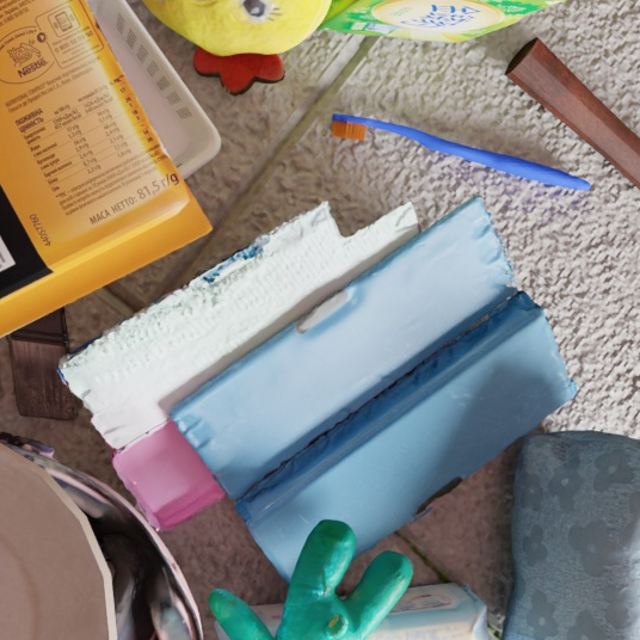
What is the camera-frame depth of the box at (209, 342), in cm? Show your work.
Opposite edges: (91, 422), (418, 220)
Actual span parallel to the image plane ≈ 23.1 cm
Span in the image = √((418 − 91)² + (422 − 220)²) = 384 px
Focal length ≈ 1100 px
Depth = focal length × actual span ÷ span in the image = 1100 × 23.1 ÷ 384 = 66.2 cm
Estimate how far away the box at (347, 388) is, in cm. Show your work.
Opposite edges: (239, 516), (540, 305)
Actual span parallel to the image plane ≈ 22.7 cm
Span in the image = √((540 − 239)² + (516 − 305)²) = 368 px
Depth = focal length × actual span ÷ span in the image = 1100 × 22.7 ÷ 368 = 67.9 cm
